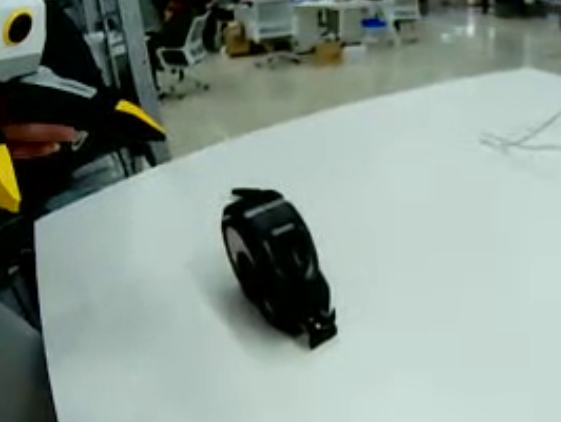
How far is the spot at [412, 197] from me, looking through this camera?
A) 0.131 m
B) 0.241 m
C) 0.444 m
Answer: C
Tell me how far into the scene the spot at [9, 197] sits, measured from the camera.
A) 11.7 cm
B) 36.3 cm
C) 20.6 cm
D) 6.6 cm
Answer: C
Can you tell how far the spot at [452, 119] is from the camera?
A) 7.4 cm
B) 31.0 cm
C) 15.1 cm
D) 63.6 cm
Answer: D
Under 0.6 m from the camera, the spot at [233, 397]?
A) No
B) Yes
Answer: B
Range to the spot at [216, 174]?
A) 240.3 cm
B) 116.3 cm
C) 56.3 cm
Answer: C
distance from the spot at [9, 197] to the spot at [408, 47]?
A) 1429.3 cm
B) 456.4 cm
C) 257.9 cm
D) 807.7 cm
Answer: B
